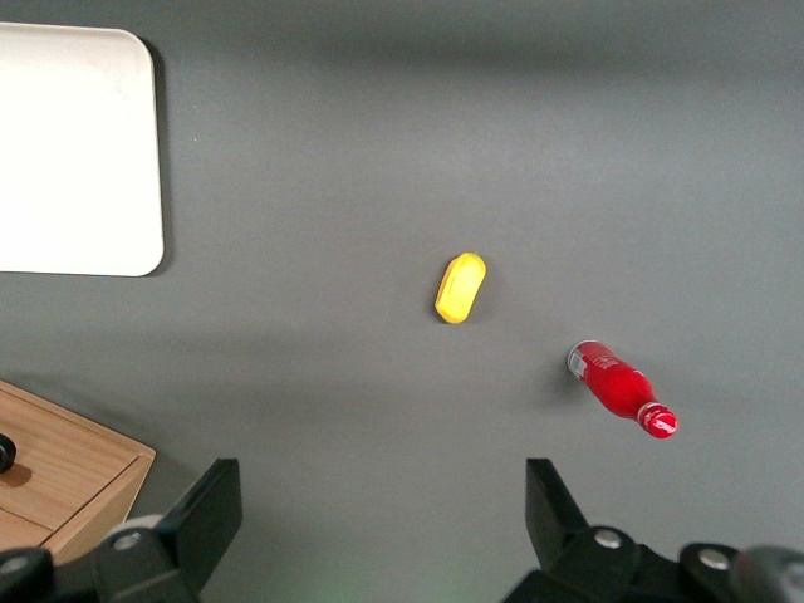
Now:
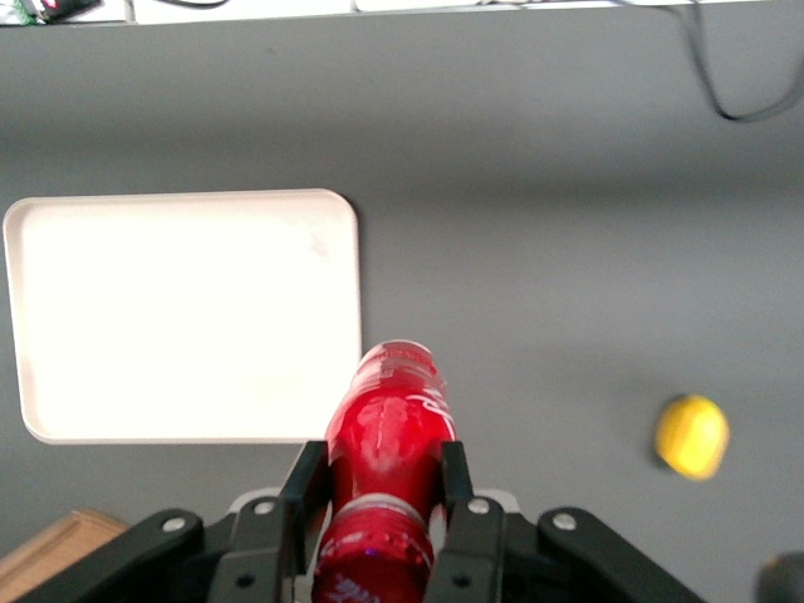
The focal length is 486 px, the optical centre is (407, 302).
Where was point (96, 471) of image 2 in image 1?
out of view
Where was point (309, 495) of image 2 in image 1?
on the gripper
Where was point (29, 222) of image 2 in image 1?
out of view
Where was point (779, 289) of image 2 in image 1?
[541, 157]
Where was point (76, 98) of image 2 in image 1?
out of view
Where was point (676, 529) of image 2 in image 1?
[442, 369]
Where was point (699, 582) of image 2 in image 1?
[460, 415]
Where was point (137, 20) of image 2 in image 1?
out of view
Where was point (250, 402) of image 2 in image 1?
[54, 233]
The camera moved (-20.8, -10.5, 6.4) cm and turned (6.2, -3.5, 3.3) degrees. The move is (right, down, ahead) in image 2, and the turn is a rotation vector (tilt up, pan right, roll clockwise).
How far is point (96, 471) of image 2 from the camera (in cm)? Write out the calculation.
Same point in image 1: out of view, so can't triangulate
Depth by eye ≈ 53.1 cm
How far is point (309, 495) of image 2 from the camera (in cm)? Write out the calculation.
Same point in image 1: it moves with the camera, so can't triangulate
Depth by eye ≈ 12.4 cm
